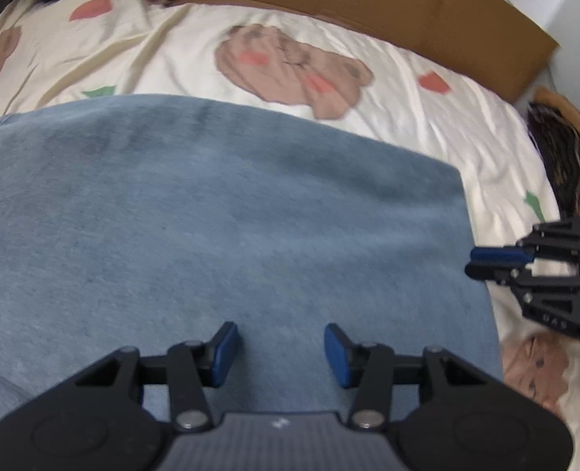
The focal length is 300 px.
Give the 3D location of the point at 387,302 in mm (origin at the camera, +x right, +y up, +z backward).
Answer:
(63, -42, -183)

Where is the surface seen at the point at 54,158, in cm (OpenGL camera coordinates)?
(-16.9, 6.0, -16.2)

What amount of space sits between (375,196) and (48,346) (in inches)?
9.62

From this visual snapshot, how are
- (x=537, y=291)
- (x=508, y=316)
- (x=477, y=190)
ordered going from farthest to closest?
(x=477, y=190) → (x=508, y=316) → (x=537, y=291)

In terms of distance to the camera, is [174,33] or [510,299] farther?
[174,33]

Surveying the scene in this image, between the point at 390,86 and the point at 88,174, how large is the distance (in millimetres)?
364

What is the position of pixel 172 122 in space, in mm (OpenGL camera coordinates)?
(-89, 88, -206)

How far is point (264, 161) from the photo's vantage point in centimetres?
21.5

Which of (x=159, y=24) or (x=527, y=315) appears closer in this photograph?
(x=527, y=315)

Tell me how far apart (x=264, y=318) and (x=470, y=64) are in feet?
1.891

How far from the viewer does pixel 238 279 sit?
0.552 ft

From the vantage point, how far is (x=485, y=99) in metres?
0.404

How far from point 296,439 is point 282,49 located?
1.337 ft

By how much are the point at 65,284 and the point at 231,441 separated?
147 millimetres

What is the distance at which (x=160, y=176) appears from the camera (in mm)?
188

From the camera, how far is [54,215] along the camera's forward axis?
149 millimetres

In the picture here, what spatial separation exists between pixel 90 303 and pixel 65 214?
6.4cm

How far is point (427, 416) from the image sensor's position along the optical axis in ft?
0.167

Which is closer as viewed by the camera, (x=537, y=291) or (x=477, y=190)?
(x=537, y=291)

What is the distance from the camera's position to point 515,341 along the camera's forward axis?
19.8 centimetres

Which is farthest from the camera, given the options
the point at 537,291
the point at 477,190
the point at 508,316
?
the point at 477,190

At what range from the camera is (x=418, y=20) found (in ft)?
1.325

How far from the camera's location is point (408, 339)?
17.2 cm
